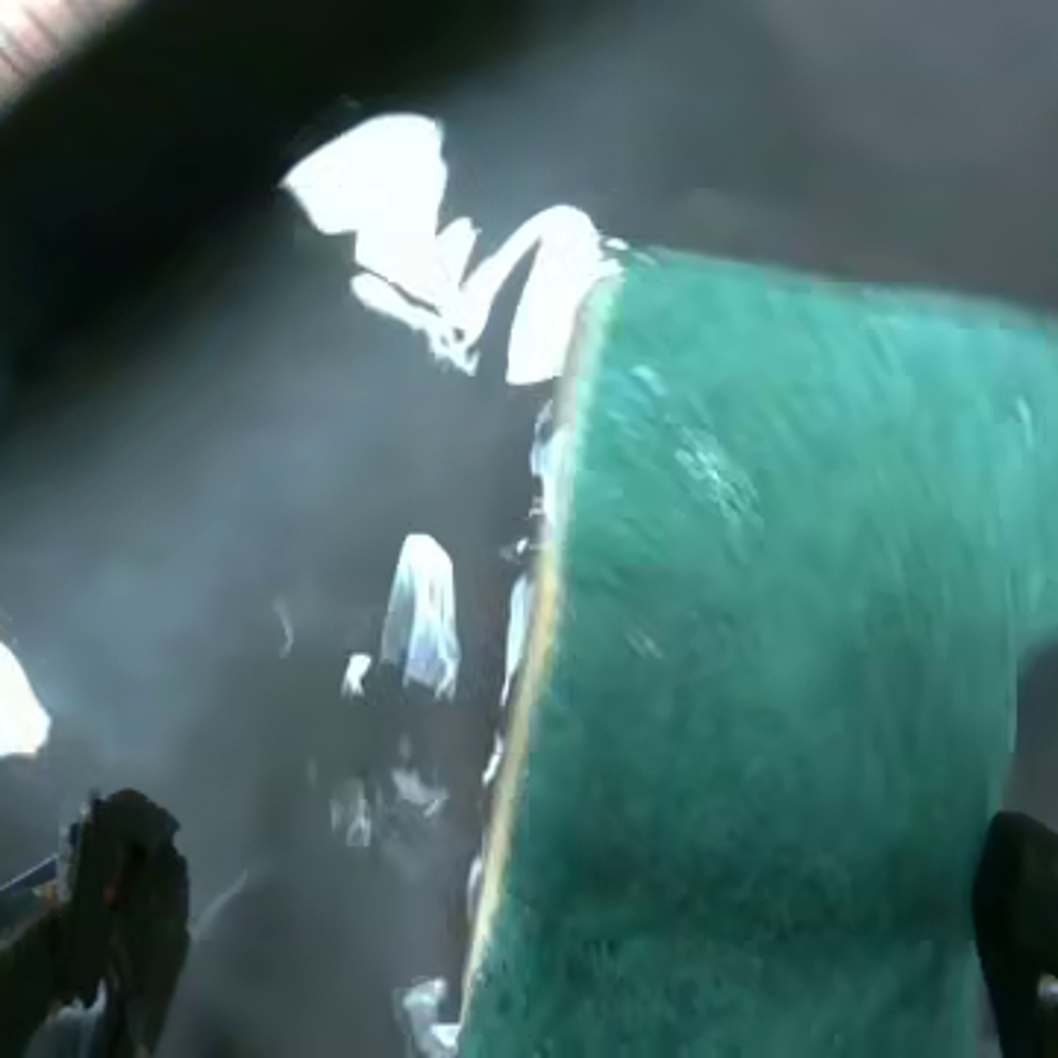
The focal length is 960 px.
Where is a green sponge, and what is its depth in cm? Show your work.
Pixel: (812, 648)
Endpoints: (531, 648), (1016, 723)
Size in pixels = sqrt((1016 - 531)^2 + (723 - 648)^2) = 491 px
Physical size ≈ 4.7 cm
Depth = focal length * physical size / size in pixels = 960 * 4.7 / 491 = 9.2 cm
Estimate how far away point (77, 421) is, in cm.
11.9
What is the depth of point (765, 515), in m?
0.088
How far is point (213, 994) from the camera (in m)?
0.126
